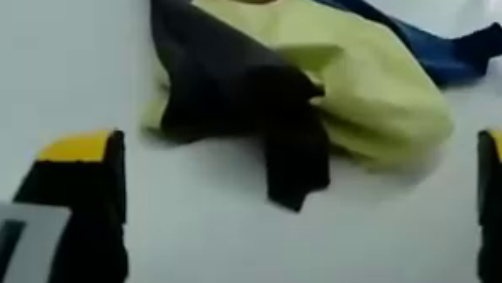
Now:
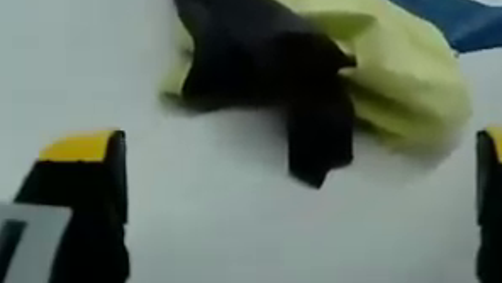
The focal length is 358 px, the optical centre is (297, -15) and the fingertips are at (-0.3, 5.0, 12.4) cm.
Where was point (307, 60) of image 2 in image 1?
[279, 91]
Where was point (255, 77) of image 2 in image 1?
[230, 109]
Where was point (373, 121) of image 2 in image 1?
[348, 146]
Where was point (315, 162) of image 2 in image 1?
[293, 187]
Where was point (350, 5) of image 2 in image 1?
[320, 36]
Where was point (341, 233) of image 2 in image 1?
[323, 252]
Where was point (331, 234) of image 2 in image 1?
[313, 254]
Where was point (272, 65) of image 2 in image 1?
[245, 98]
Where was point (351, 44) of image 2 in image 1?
[321, 75]
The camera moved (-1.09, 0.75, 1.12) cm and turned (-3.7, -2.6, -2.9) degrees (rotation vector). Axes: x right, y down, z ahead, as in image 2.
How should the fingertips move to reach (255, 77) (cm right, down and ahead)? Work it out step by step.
Same point in image 1: (230, 109)
Lens distortion: too large to triangulate
Depth by eye ~ 21.8 cm
Right of the camera ~ -2.7 cm
Down from the camera ~ 5.7 cm
From the fingertips = (right, down, depth) - fingertips = (-2.7, 5.7, 21.8) - (-0.3, 5.0, 12.4) = (-2.4, 0.7, 9.4) cm
Would closing now pinch that exact spot? no
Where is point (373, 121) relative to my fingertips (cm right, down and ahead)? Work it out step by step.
Same point in image 1: (348, 146)
Lens distortion: too large to triangulate
Depth by eye ~ 23.9 cm
Right of the camera ~ 5.4 cm
Down from the camera ~ 9.7 cm
From the fingertips = (right, down, depth) - fingertips = (5.4, 9.7, 23.9) - (-0.3, 5.0, 12.4) = (5.7, 4.7, 11.5) cm
Would closing now pinch that exact spot? no
